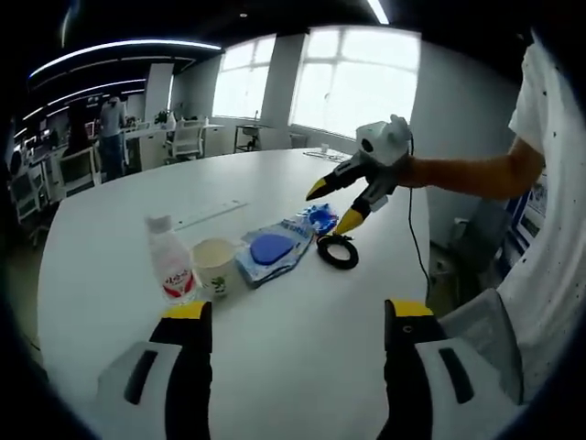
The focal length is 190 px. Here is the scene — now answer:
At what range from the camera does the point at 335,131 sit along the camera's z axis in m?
2.460

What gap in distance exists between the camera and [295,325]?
0.272 meters

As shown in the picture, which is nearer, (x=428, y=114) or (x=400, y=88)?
(x=428, y=114)

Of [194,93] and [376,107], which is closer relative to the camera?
[376,107]

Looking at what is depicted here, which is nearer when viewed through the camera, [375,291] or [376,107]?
[375,291]

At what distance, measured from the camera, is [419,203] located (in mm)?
973

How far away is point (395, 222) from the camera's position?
672 mm

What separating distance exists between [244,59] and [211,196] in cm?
397.3

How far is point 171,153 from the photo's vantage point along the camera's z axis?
93.54 inches

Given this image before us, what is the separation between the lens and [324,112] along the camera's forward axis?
245.2 cm

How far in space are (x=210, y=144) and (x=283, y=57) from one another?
1982mm

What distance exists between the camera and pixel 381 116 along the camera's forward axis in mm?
2021

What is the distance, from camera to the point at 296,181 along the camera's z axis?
0.874 meters

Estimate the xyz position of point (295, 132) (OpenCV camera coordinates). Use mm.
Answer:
(-47, -1313, 2773)

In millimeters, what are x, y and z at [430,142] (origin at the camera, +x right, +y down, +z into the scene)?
(1522, -863, 1709)

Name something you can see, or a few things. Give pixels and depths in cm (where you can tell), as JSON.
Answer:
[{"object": "clear water bottle", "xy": [170, 270]}, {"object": "white table", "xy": [302, 348], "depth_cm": 23.7}, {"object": "blue-and-white packet", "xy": [272, 252], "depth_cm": 40.4}, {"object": "white power strip", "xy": [211, 214], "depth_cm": 50.8}, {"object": "coiled black cable", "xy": [337, 251]}, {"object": "paper cup", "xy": [214, 266], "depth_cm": 25.1}]

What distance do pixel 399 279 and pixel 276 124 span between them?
10.037 feet

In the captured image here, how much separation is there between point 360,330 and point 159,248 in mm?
320
